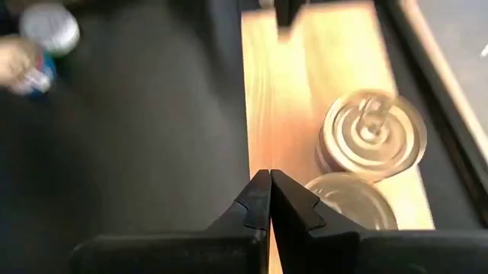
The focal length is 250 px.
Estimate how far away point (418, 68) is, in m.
0.370
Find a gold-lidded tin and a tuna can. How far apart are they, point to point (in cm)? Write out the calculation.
Gold-lidded tin: at (371, 144), depth: about 21.9 cm
Tuna can: at (27, 71), depth: about 39.8 cm
Difference in the image plane: about 48.1 cm
Depth difference = 39.8 - 21.9 = 17.9 cm
Total distance = sqrt(difference in the image plane^2 + depth difference^2) = sqrt(48.1^2 + 17.9^2) = 51.3 cm
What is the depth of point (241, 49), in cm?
41.8
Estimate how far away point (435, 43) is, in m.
0.371
